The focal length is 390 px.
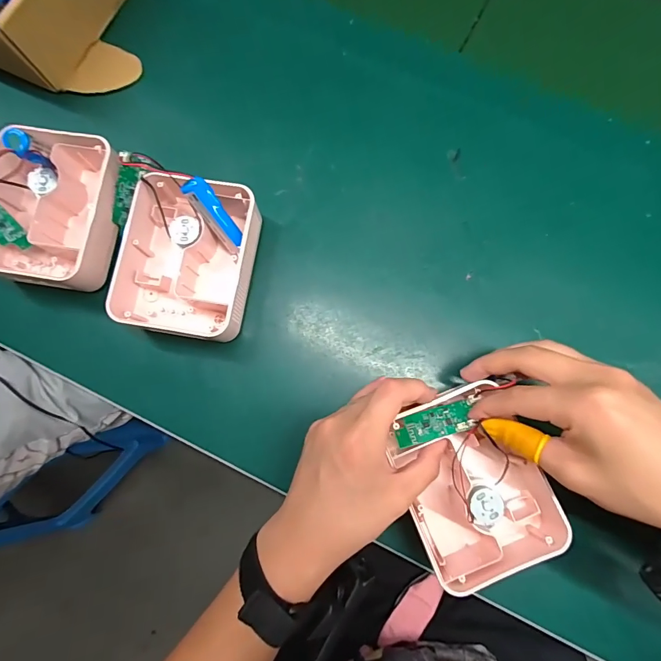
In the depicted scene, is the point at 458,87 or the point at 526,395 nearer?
the point at 526,395

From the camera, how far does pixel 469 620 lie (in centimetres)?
37.9

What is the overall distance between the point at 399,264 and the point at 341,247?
56 millimetres

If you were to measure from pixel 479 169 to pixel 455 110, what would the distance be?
0.217 ft

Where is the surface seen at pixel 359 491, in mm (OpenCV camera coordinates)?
(18, 101, 243)

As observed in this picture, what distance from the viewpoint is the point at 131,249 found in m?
0.324

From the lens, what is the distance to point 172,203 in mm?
349

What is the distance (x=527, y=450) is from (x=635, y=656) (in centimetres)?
21.1

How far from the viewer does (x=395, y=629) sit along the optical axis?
374 millimetres

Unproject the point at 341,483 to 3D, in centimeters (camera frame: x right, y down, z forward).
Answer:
(0.7, 9.5, 24.2)

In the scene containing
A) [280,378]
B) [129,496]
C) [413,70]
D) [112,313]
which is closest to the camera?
[112,313]

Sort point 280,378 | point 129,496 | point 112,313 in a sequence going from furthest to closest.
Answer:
point 129,496
point 280,378
point 112,313

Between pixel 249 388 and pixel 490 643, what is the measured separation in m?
0.333

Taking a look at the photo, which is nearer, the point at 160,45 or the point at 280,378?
the point at 280,378

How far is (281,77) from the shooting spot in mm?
381

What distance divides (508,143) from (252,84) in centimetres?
25.3

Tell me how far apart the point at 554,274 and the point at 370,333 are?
0.564ft

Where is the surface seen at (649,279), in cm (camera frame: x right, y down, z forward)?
(28.0, -4.5, 34.1)

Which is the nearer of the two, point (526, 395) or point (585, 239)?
point (526, 395)

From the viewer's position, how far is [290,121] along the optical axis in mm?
375

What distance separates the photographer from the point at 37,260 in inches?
13.61

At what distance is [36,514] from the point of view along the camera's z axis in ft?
2.962

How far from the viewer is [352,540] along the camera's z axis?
0.251m
